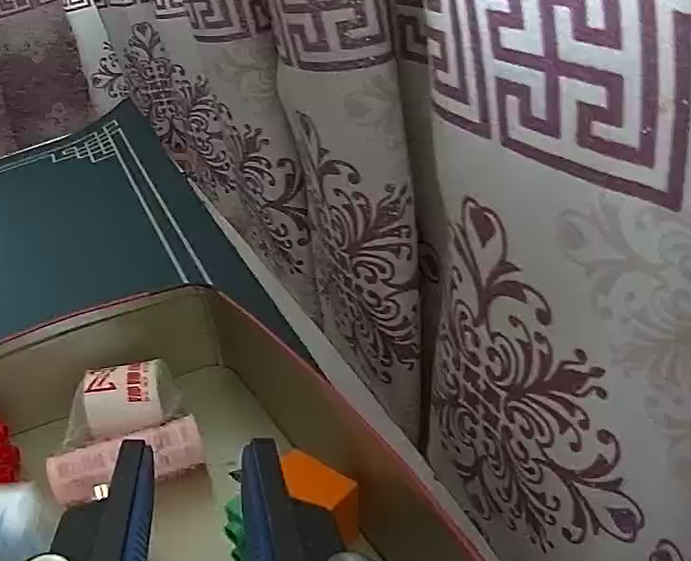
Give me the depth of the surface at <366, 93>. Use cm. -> In this image, the depth of the surface at <366, 93> is roughly 19.9 cm.
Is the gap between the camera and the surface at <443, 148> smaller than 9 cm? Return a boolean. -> False
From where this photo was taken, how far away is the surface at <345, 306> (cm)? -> Along the camera's viewing axis, the surface at <345, 306> is 28.2 cm out.
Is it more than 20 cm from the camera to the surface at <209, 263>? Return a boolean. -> True
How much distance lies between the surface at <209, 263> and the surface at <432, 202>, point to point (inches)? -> The surface at <209, 263> and the surface at <432, 202> are 8.7 in apart.
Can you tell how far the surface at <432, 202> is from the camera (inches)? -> In this image, the depth of the surface at <432, 202> is roughly 9.0 in.
